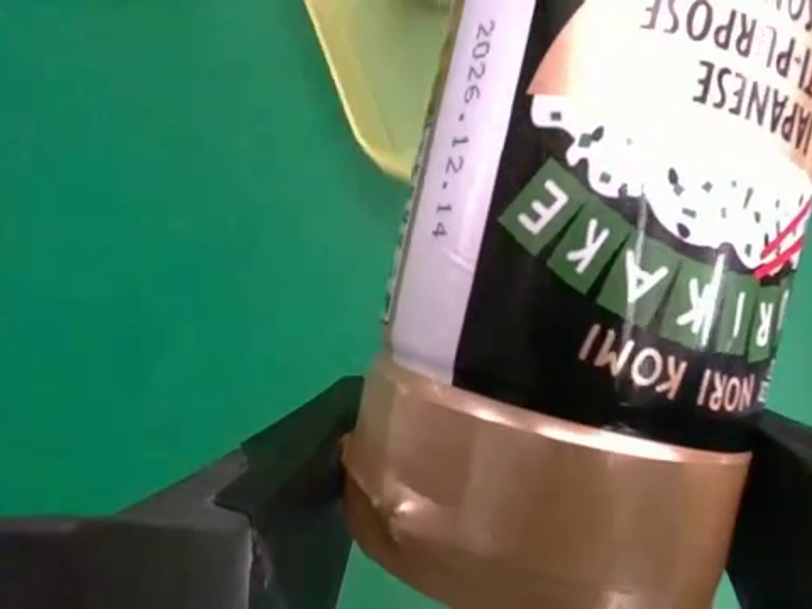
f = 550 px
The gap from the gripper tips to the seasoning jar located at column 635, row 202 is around 55 mm.
